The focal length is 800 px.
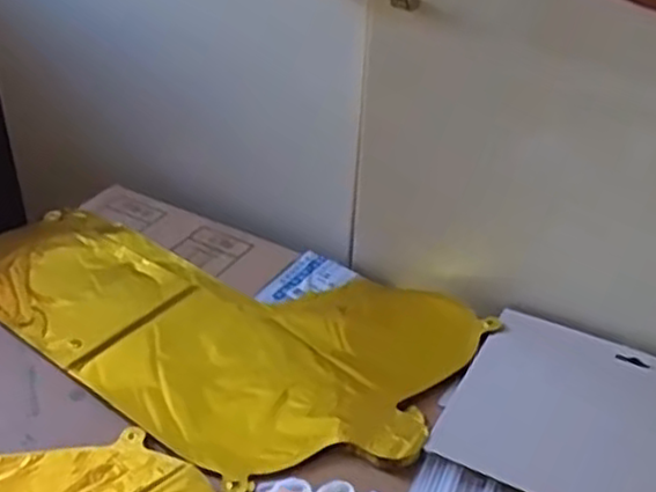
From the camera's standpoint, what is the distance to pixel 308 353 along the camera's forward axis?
57.9 centimetres

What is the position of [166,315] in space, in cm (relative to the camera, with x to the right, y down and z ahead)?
(-12.3, 5.3, 60.5)

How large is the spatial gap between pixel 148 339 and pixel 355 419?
0.17 m

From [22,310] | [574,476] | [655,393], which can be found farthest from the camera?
[22,310]

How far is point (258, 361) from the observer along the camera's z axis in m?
0.57

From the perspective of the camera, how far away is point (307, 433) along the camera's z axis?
1.700ft

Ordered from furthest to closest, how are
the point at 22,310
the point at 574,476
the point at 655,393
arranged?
the point at 22,310 > the point at 655,393 > the point at 574,476

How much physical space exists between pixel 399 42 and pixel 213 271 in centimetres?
24.1

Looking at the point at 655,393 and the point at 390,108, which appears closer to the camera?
the point at 655,393

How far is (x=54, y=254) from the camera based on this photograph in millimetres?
677

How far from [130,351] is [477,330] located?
0.26 m

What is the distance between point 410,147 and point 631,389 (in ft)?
0.82

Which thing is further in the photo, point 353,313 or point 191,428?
point 353,313

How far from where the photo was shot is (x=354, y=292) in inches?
25.75

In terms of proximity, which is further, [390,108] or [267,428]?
[390,108]

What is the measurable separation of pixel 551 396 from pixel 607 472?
6.4cm

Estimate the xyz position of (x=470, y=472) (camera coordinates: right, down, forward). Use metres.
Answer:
(0.088, 0.140, 0.493)

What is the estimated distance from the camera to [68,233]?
2.288 ft

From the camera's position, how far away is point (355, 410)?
533 millimetres

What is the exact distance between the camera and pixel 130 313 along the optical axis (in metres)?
0.61

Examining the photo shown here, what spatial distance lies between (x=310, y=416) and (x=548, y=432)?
6.14 inches

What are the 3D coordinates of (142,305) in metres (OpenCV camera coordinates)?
(-0.143, 0.046, 0.614)

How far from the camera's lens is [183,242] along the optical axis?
2.303ft
